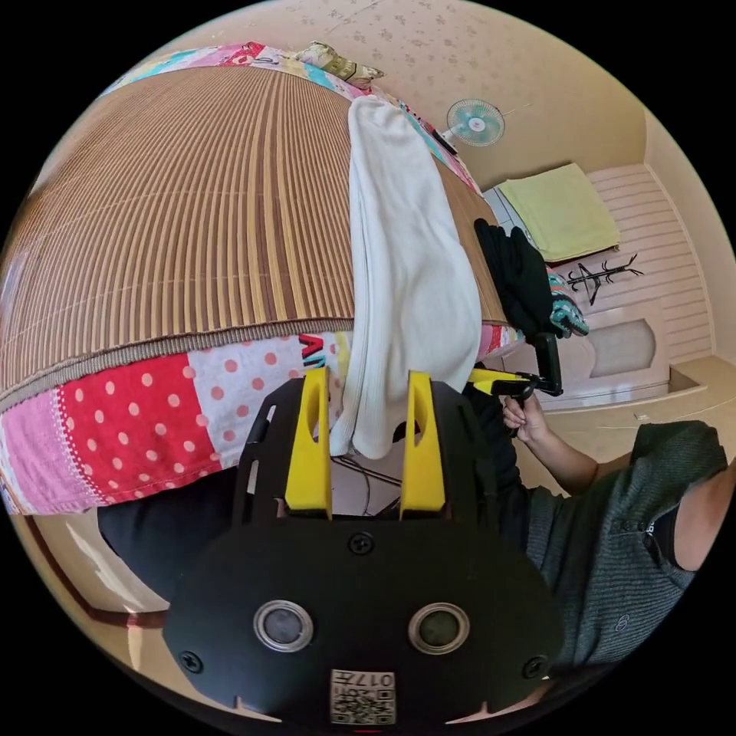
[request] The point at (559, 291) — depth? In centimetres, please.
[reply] Roughly 66.3 cm.
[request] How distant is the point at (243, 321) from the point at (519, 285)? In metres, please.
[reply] Roughly 0.791 m.
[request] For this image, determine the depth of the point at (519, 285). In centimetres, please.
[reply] Roughly 60.2 cm.
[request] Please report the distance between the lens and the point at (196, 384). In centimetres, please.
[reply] Roughly 14.6 cm.
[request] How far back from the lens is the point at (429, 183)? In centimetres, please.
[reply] Roughly 41.1 cm.
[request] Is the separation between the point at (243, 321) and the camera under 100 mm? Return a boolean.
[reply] False
